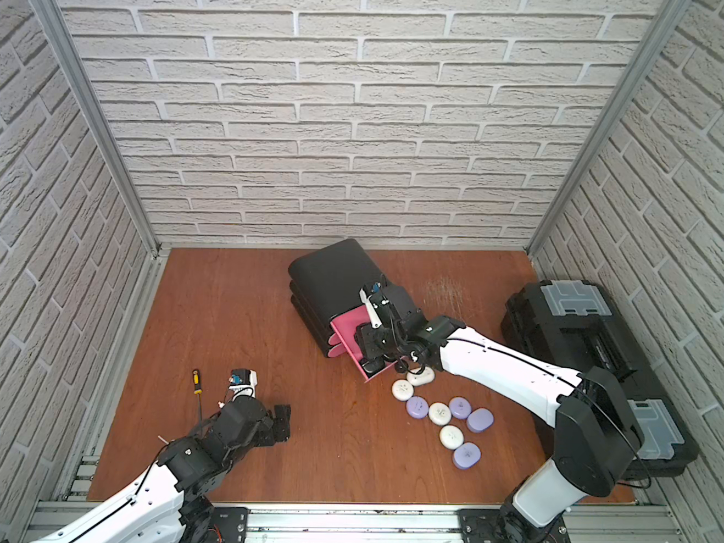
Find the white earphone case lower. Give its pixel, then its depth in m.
(451, 437), 0.853 m
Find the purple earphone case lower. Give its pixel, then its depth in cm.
(466, 454), 82.6 cm
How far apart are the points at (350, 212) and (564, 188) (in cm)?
58.2
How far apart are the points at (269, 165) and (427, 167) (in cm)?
41.9
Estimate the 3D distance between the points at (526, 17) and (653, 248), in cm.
53.1
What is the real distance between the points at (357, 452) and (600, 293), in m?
0.650
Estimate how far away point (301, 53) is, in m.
0.838
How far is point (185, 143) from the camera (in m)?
1.003
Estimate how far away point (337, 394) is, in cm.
93.2
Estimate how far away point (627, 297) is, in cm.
88.2
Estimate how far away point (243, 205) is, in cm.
115.2
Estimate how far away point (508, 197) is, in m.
1.132
